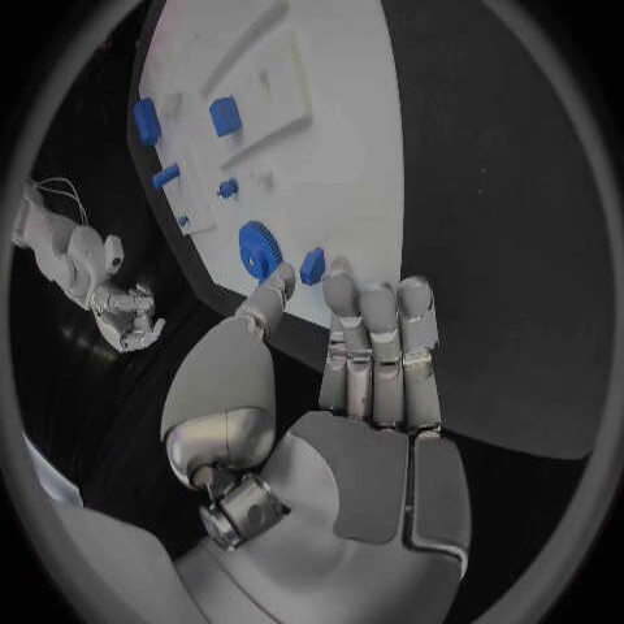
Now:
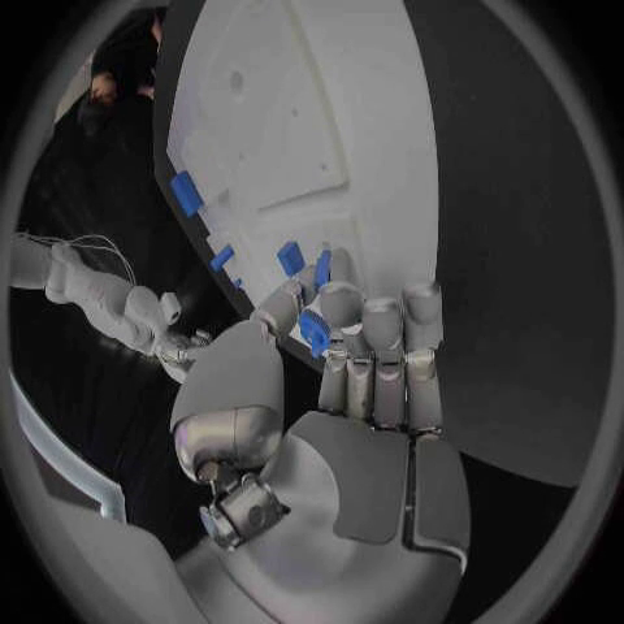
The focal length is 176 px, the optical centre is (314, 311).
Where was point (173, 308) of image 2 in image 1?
[115, 254]
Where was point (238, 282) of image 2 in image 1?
[183, 221]
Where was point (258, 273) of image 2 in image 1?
[202, 196]
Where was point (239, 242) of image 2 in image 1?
[187, 157]
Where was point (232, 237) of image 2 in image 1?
[180, 153]
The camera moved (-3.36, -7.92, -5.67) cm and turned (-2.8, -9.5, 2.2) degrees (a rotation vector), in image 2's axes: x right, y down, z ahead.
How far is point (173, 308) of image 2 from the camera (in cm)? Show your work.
In image 1: (115, 254)
Lens distortion: too large to triangulate
Depth by eye ≈ 29.8 cm
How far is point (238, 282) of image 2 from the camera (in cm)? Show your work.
In image 1: (183, 221)
Lens distortion: too large to triangulate
Depth by eye ≈ 30.7 cm
